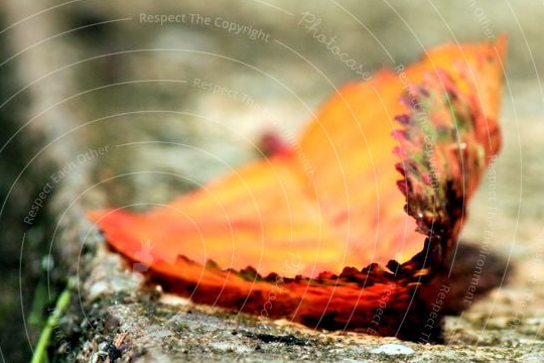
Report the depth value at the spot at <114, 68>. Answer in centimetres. 25.1 cm.
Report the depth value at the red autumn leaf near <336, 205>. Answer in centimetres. 18.9 cm.
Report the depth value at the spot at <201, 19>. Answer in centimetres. 27.4 cm.
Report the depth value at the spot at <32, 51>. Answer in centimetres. 23.9 cm.
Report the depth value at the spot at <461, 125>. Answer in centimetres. 17.7 cm.
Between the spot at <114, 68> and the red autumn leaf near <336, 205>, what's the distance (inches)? 3.0 in.
